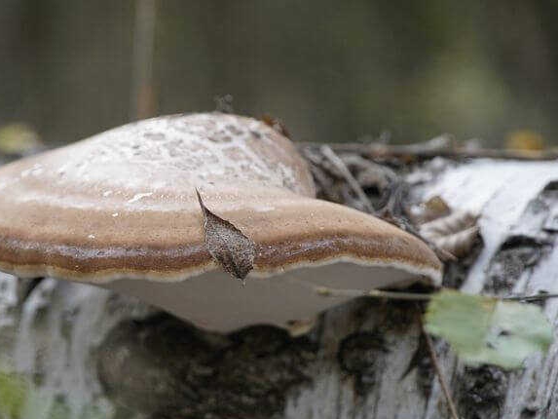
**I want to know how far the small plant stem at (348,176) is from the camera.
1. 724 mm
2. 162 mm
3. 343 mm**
3

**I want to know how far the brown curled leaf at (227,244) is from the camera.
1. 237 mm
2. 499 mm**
1

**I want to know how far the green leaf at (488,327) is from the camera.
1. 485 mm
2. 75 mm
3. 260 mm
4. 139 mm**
3

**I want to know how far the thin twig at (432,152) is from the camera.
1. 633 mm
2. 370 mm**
2

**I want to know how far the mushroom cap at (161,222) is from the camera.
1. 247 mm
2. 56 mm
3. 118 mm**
1

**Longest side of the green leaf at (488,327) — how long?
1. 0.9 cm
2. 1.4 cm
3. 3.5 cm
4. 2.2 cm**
3

